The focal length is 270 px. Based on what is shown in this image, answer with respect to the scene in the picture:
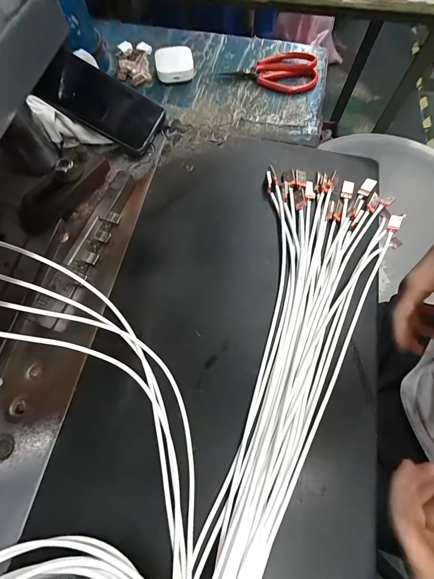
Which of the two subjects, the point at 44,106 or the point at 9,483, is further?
the point at 9,483

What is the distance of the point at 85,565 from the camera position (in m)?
0.186

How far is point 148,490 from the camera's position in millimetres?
212

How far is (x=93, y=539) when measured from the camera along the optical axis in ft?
0.652

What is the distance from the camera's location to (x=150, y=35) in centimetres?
40.3

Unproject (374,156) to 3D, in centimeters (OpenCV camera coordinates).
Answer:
(42.3, -35.8, 73.6)

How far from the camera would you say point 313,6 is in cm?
52.5

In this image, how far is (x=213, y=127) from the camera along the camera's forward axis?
341 mm

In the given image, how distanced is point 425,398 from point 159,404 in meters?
0.371

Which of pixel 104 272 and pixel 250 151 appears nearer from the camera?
pixel 104 272

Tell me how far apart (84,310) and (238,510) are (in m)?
0.203

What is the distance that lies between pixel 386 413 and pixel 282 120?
50.9cm

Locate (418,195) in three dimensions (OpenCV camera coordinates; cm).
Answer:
(55.1, -25.5, 74.8)

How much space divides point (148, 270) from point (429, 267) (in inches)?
12.65

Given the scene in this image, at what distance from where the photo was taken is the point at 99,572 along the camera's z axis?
0.183m

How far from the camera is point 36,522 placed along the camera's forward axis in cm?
20.5

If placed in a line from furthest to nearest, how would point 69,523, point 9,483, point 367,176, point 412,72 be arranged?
point 412,72
point 9,483
point 367,176
point 69,523

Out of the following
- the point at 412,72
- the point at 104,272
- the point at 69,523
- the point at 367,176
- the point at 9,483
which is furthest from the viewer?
the point at 412,72

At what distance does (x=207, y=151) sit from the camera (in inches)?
13.10

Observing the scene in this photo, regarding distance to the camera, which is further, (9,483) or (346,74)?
(346,74)

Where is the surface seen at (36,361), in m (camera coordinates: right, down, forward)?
(-0.163, 0.065, 0.247)

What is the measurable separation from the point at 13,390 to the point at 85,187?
0.701ft

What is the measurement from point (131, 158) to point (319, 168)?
0.221 meters
